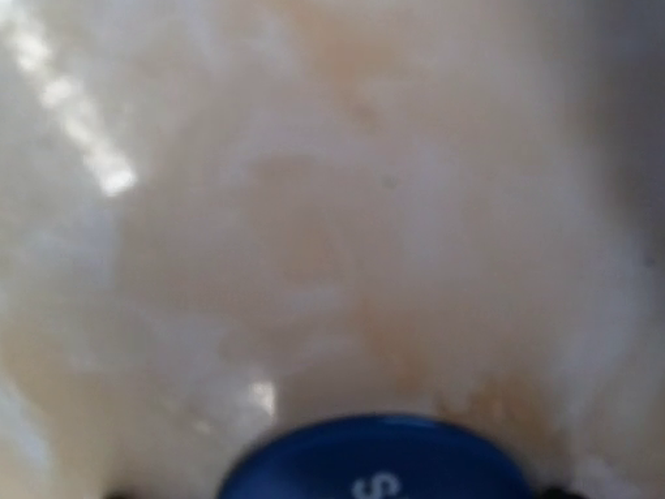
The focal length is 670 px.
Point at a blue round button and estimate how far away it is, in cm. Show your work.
Position in the image: (384, 456)
Edge pixels: (245, 457), (507, 457)
Size in pixels = 507 - 245 = 262 px
Physical size ~ 3.6 cm
Distance = focal length * physical size / size in pixels = 670 * 3.6 / 262 = 9.2 cm
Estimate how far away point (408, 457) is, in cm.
8.5
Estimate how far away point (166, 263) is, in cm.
7.7
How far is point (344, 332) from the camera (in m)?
0.080
